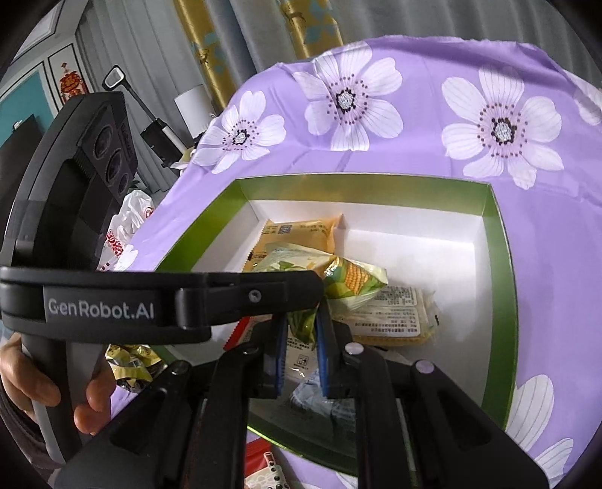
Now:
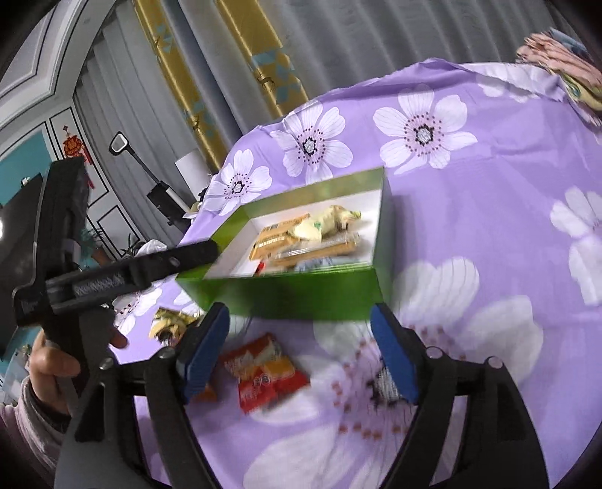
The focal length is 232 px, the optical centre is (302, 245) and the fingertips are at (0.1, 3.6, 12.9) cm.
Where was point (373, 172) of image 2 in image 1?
[456, 183]
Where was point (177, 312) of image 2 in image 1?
[134, 348]
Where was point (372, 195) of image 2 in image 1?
[453, 218]
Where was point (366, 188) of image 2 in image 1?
[443, 207]
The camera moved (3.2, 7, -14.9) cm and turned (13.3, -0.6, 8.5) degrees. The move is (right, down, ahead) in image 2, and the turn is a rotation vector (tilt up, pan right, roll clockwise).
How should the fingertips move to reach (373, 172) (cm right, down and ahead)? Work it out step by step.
Match in image 1: (456, 183)
Lens distortion: too large to triangulate
Depth ~ 30.3 cm
Right of the camera ~ 9.9 cm
Down from the camera ~ -10.4 cm
From the fingertips = (right, down, depth) - fingertips = (9.9, -10.4, 30.3) - (0.1, 3.6, 12.9) = (9.8, -14.0, 17.4) cm
Would the fingertips close on that exact spot? no
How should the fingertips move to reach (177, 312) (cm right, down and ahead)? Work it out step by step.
Match in image 1: (134, 348)
Lens distortion: too large to triangulate
Depth ~ 29.8 cm
Right of the camera ~ -18.6 cm
Down from the camera ~ 10.0 cm
From the fingertips = (right, down, depth) - fingertips = (-18.6, 10.0, 29.8) - (0.1, 3.6, 12.9) = (-18.7, 6.4, 16.9) cm
Would the fingertips close on that exact spot? no
